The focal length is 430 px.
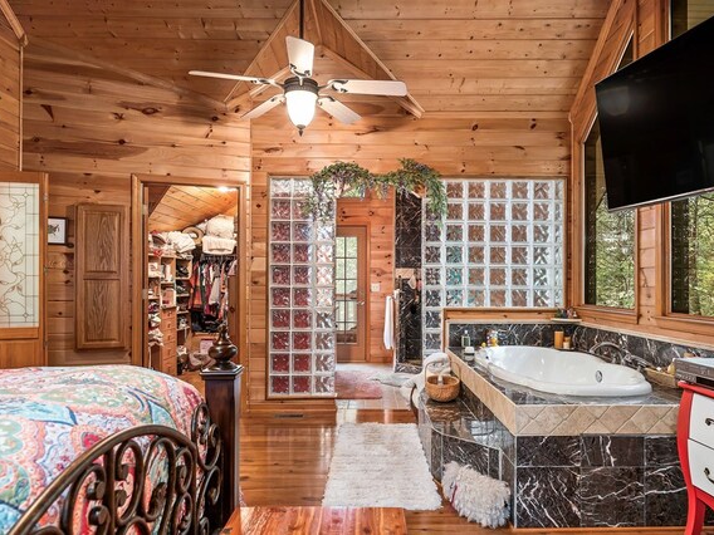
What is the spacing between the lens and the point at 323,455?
3.14m

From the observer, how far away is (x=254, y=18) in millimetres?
3520

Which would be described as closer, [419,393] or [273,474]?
[273,474]

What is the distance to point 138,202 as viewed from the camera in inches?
155

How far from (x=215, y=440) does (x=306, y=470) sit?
1550 mm

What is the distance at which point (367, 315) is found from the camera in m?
6.48

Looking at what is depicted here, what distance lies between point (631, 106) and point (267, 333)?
11.1ft

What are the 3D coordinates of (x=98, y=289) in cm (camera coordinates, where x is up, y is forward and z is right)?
(-19, 385, -225)

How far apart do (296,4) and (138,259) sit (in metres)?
2.54

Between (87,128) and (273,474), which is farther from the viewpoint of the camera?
(87,128)

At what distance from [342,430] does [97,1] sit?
3.96m

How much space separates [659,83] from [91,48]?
14.1 ft

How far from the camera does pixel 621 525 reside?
213 cm

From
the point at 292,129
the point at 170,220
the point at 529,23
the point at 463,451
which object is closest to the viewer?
the point at 463,451

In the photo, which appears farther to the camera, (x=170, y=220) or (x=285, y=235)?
(x=170, y=220)

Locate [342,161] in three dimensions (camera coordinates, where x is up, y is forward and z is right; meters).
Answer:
(1.02, 4.12, -0.13)

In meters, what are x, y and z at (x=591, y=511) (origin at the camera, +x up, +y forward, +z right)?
(-1.24, 2.13, 1.19)

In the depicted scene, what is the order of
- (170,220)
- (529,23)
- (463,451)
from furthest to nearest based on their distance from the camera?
(170,220)
(529,23)
(463,451)

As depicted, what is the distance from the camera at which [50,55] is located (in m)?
3.80

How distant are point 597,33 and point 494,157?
50.1 inches

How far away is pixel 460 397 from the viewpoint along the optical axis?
3.24 m

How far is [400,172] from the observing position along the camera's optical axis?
395 centimetres

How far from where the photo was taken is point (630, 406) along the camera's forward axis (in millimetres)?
2135
